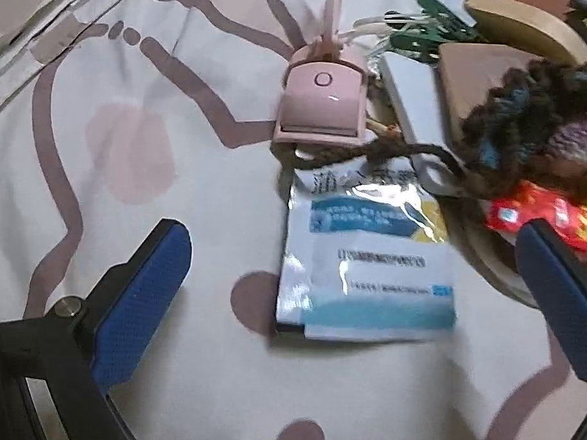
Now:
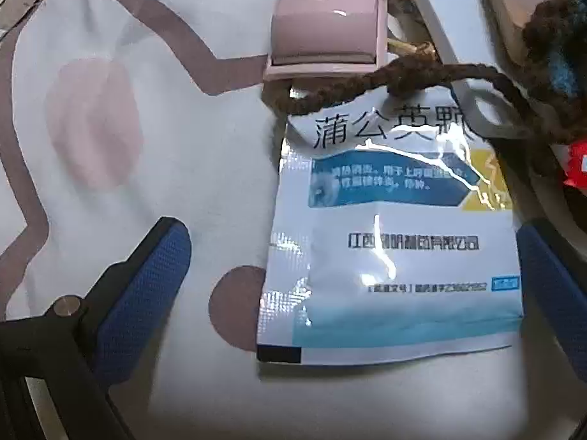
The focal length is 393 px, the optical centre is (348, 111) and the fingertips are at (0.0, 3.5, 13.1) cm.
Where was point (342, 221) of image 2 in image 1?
[334, 242]
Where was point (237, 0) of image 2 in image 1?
[251, 73]
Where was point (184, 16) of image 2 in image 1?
[208, 82]
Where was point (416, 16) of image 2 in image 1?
[387, 101]
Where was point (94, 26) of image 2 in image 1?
[127, 77]
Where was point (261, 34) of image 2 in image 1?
[270, 103]
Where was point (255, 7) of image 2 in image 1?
[265, 81]
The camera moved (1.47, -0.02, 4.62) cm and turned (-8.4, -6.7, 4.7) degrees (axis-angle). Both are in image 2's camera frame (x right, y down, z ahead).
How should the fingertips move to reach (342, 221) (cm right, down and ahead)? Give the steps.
Match in image 1: (334, 242)
Lens distortion: small
Corrected for the turn = (334, 242) rotated by (8.4, 6.7, -4.7) degrees = (388, 180)
Disparity in x = 388 - 342 = 46 px
Pixels from centre = 388 - 348 = 40 px
Depth = (focal length * move right - pixels from centre * move ahead) / disparity = (393 * 1.47 - 40 * 4.62) / 46 = (577.71 - 184.8) / 46 = 392.91 / 46 = 8.5 cm
Right of the camera = (x - centre x) * depth / focal length = (342 - 348) * 8.5 / 393 = -0.1 cm
Down from the camera = (y - centre y) * depth / focal length = (221 - 111) * 8.5 / 393 = 2.4 cm
From the fingertips = (right, down, depth) - fingertips = (-0.1, 2.4, 8.5) - (0.0, 3.5, 13.1) = (-0.1, -1.1, -4.6) cm
Between the fingers? no
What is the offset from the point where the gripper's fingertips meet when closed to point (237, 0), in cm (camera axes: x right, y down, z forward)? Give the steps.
Match in image 1: (251, 73)
Lens distortion: small
Corrected for the turn = (251, 73) rotated by (8.4, 6.7, -4.7) degrees = (292, 21)
Disparity in x = 292 - 237 = 55 px
Pixels from centre = 292 - 348 = -56 px
Depth = (focal length * move right - pixels from centre * move ahead) / disparity = (393 * 1.47 - (-56) * 4.62) / 55 = (577.71 - (-258.72)) / 55 = 836.43 / 55 = 15.2 cm
Right of the camera ~ -4.6 cm
Down from the camera ~ -4.5 cm
From the fingertips = (right, down, depth) - fingertips = (-4.6, -4.5, 15.2) - (0.0, 3.5, 13.1) = (-4.6, -8.0, 2.1) cm
Between the fingers? no
